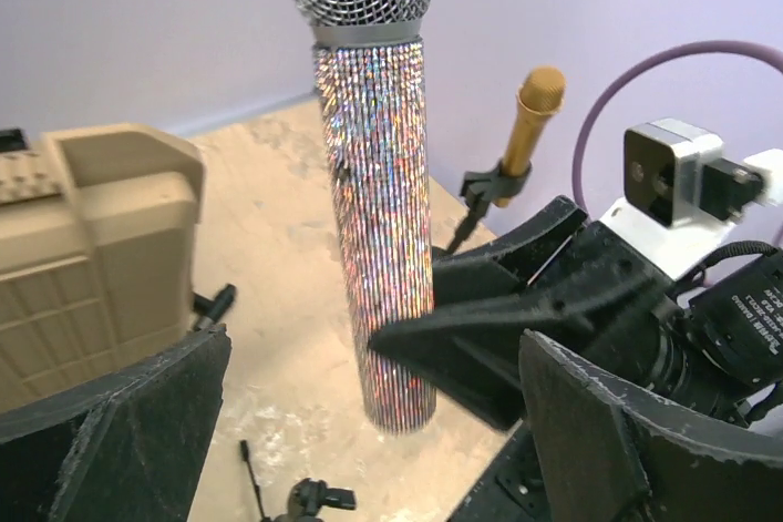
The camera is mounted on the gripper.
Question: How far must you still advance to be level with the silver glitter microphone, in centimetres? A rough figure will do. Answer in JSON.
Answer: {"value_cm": 8}

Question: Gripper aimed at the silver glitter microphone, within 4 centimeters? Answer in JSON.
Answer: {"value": false}

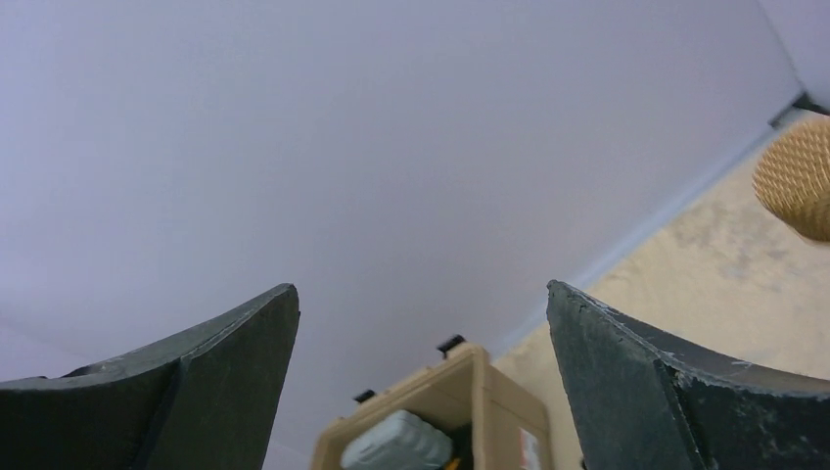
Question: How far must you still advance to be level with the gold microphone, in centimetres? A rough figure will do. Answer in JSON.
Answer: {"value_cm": 5}

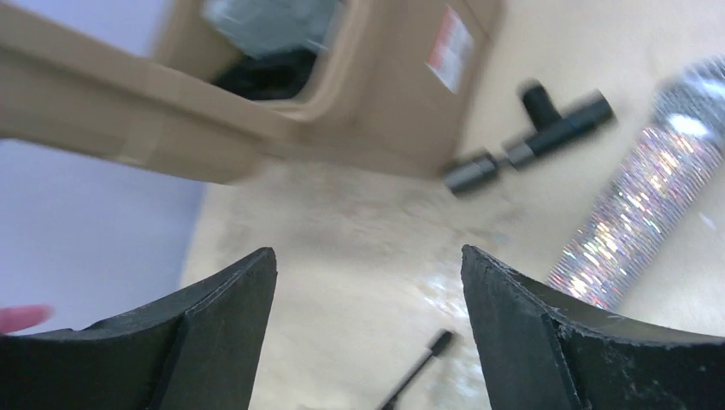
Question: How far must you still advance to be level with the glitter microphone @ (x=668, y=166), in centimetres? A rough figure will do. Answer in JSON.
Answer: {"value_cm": 9}

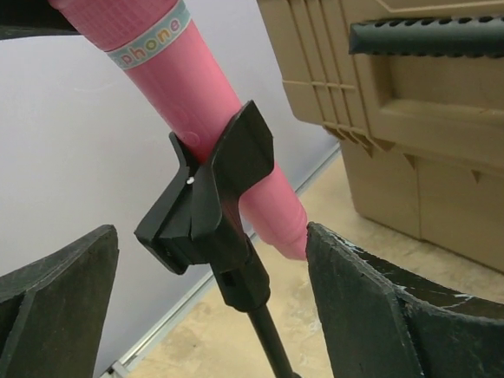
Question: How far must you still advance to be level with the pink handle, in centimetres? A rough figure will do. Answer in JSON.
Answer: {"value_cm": 4}

